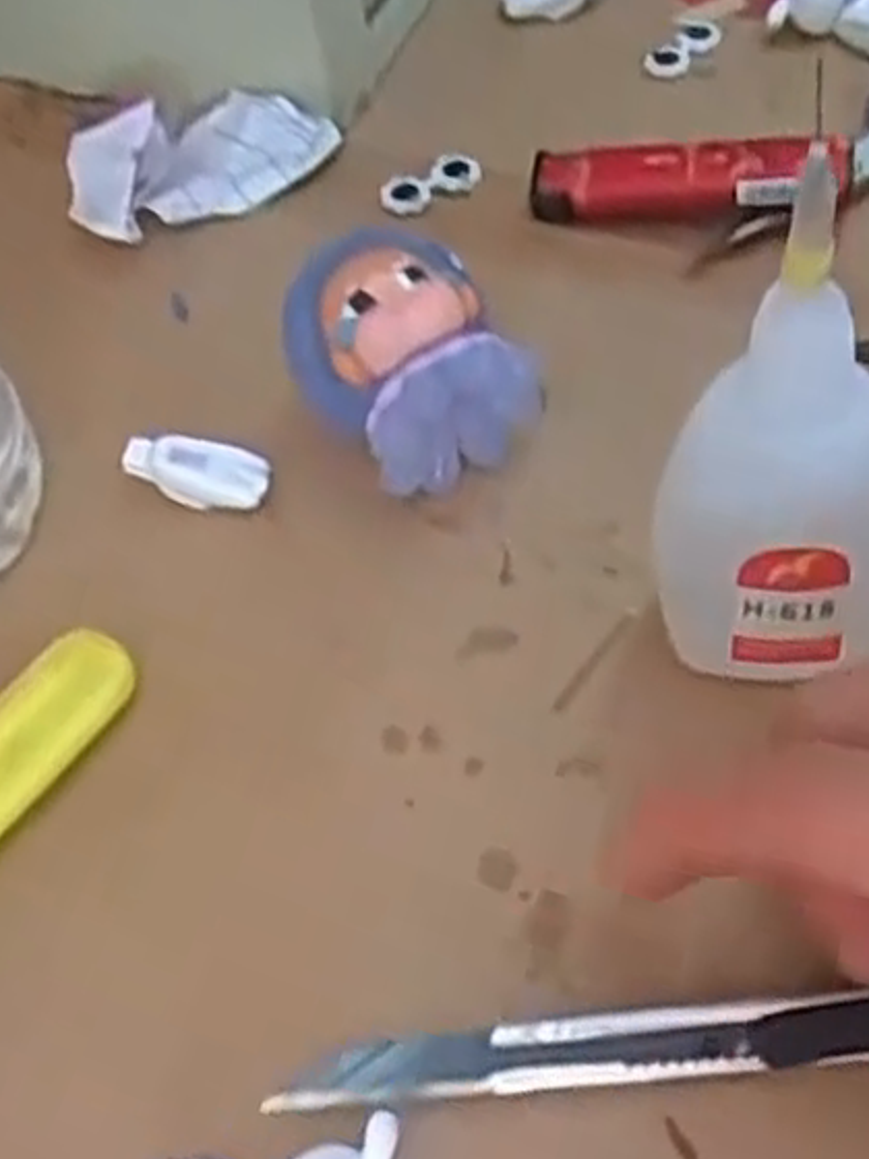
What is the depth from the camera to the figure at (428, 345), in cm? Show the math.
Opposite edges: (329, 242), (496, 466)
Real size across the line of sight ≈ 5.7 cm
Size in pixels = √((496 - 329)² + (466 - 242)²) = 279 px
Focal length ≈ 1430 px
Distance = focal length × real size / size in pixels = 1430 × 5.7 / 279 = 29.2 cm
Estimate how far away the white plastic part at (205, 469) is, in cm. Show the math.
Opposite edges: (121, 459), (270, 486)
Real size across the line of sight ≈ 3.2 cm
Size in pixels = √((270 - 121)² + (486 - 459)²) = 151 px
Distance = focal length × real size / size in pixels = 1430 × 3.2 / 151 = 30.3 cm
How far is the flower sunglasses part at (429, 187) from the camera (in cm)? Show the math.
Opposite edges: (380, 205), (480, 163)
Real size across the line of sight ≈ 2.7 cm
Size in pixels = √((480 - 380)² + (205 - 163)²) = 108 px
Distance = focal length × real size / size in pixels = 1430 × 2.7 / 108 = 35.8 cm
